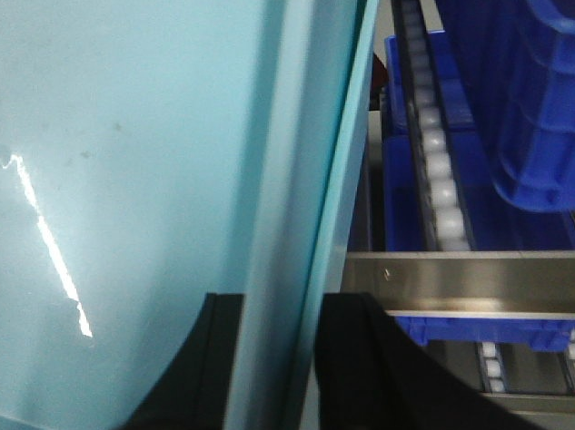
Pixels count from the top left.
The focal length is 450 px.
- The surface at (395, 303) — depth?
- 41.5 centimeters
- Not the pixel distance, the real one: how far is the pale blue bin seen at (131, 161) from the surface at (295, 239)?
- 11.2 centimeters
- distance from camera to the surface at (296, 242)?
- 11.3 centimeters
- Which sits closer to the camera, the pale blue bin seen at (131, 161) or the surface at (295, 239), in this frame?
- the surface at (295, 239)
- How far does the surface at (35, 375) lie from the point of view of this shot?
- 19.9 centimeters
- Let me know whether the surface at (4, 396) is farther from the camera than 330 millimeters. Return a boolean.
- false
